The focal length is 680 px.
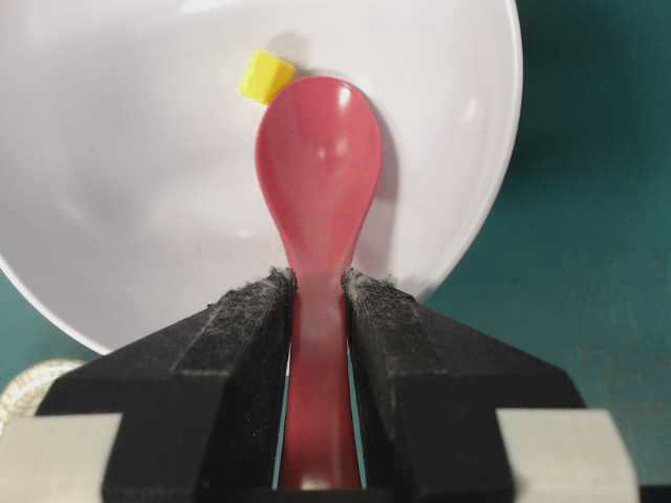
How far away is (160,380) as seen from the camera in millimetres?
84

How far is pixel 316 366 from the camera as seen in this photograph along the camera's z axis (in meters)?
0.130

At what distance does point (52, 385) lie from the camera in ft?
0.270

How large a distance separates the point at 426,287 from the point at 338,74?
0.265ft

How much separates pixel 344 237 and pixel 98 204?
8.1cm

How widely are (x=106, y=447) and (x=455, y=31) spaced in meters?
0.154

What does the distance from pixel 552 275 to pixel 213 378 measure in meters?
0.169

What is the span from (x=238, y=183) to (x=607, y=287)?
128 mm

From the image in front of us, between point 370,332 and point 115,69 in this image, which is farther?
point 115,69

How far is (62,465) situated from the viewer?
7.2cm

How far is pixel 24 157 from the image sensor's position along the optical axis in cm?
19.4

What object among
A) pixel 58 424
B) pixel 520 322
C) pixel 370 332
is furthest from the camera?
pixel 520 322

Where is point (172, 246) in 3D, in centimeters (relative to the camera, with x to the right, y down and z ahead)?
(-5.1, -0.5, 21.8)

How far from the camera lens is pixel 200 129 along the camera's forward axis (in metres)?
0.229

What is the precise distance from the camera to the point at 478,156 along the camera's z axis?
0.185m

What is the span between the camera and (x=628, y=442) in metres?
0.227

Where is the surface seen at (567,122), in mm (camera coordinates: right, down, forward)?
(78, -46, 225)

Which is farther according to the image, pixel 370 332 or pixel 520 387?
pixel 370 332

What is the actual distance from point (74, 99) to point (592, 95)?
0.165m

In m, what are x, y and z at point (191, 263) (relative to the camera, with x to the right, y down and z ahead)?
(-0.044, 0.001, 0.216)

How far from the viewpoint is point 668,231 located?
22.1 centimetres

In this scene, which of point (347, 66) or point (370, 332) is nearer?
point (370, 332)

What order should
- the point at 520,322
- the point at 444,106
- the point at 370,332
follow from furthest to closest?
1. the point at 520,322
2. the point at 444,106
3. the point at 370,332
